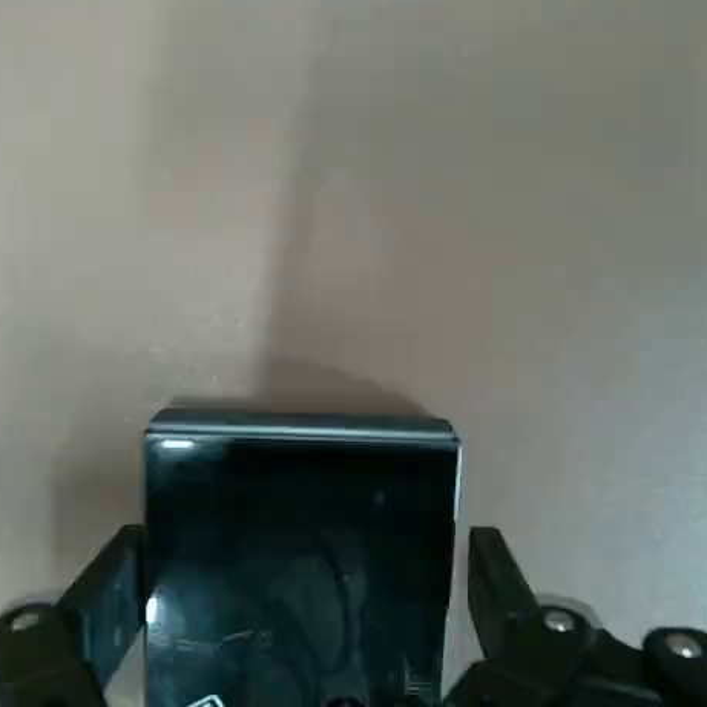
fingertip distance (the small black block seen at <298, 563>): 0.8 inches.
